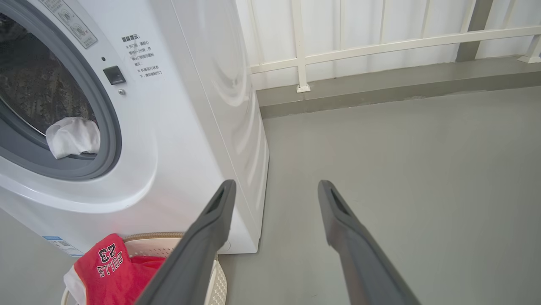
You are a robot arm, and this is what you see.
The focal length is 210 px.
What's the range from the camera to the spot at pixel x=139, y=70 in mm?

I'd estimate 250 mm.

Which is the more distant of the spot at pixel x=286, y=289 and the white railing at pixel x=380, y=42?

The white railing at pixel x=380, y=42 lies farther out.

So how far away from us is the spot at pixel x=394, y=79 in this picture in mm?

It's 1090 mm away.

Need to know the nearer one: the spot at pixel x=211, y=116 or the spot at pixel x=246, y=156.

Pretty sure it's the spot at pixel x=211, y=116.

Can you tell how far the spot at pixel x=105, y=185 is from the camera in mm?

It's 419 mm away.

